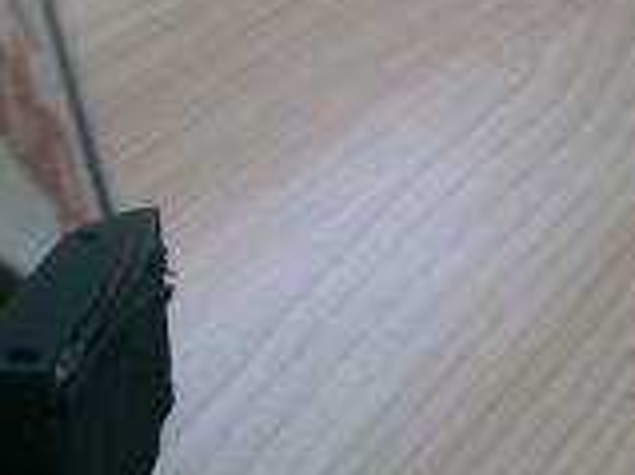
what is distance of the surface at column 293, row 405 to the camera -> 18.1 cm.
Compute the norm of the vector from the surface at column 225, row 129 to the surface at column 397, row 445. -> 8.7 cm.
What's the camera's distance to the surface at column 481, row 317? -> 19.6 cm.
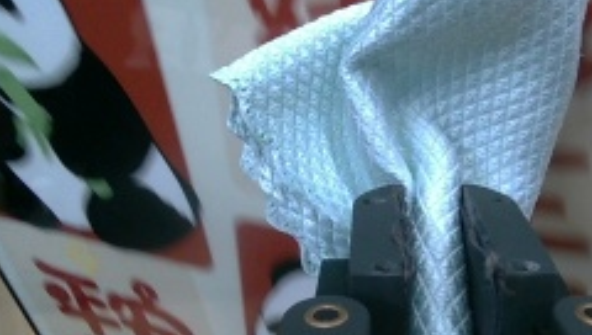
what is distance of the surface at column 92, row 16 to the camera -> 18.4 cm.
Compute the norm of the vector from the surface at column 580, row 264 to the surface at column 134, row 72. -> 15.2 cm.
What's the camera's distance to the surface at column 141, row 168? -> 21.1 cm.
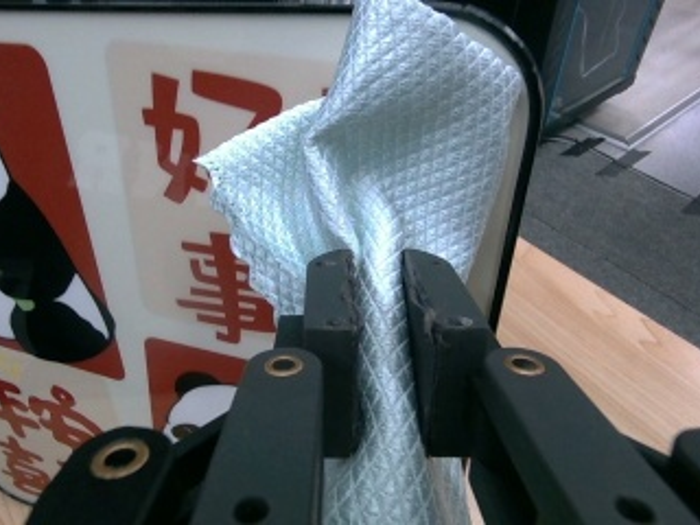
what is distance of the surface at column 248, row 276 to the camera -> 16.3 cm.
Compute the norm of the vector from the surface at column 248, row 276 to the surface at column 82, row 399. -> 13.4 cm.
What's the camera's distance to the surface at column 82, row 399? -> 23.0 cm.
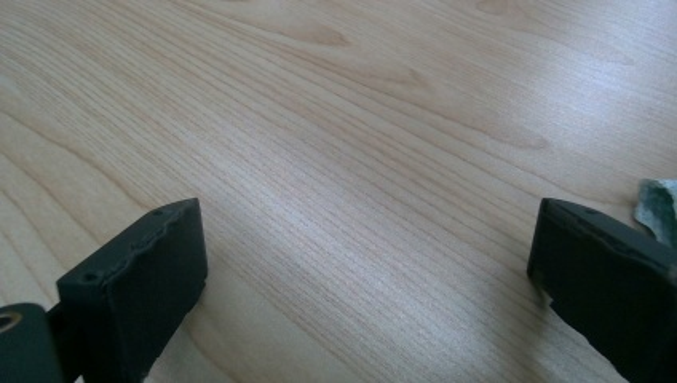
what is distance of the surface at column 340, row 171 to the camera -> 11.1 cm.
Compute the norm of the vector from the surface at column 518, row 355 to the surface at column 83, row 232. -> 12.5 cm.
What's the camera's distance to the surface at column 518, row 355? -> 8.6 cm.
